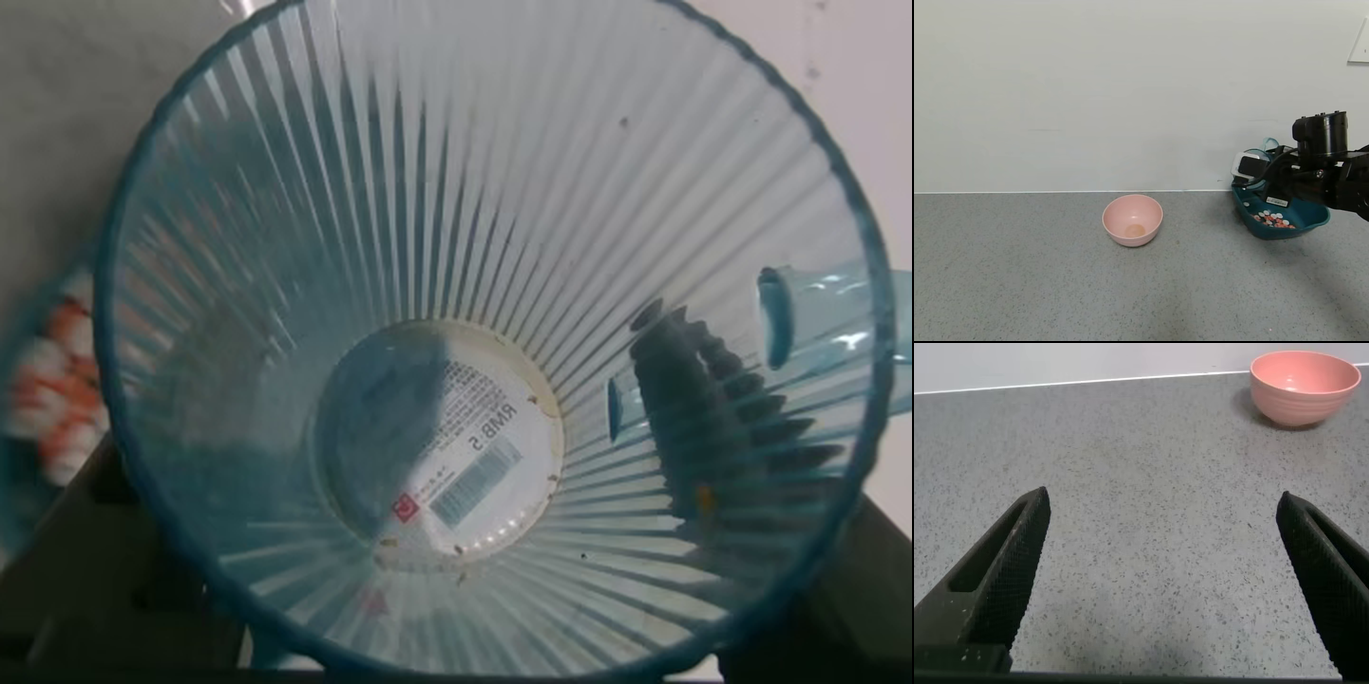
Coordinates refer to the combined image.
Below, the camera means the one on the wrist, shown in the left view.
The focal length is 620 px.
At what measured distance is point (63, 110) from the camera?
22.2 centimetres

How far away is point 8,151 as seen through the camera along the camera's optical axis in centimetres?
20.7

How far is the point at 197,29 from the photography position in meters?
0.27

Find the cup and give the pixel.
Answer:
[495, 361]

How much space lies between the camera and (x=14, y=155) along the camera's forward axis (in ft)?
0.68

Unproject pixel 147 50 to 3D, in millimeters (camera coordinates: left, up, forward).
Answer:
(131, 124, 250)

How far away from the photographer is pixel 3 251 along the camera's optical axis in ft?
0.68

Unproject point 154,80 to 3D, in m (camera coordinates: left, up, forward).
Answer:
(0.131, 0.113, 0.255)

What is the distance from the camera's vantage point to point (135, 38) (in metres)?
0.24

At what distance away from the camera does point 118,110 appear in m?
0.24

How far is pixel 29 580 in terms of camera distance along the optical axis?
64 mm
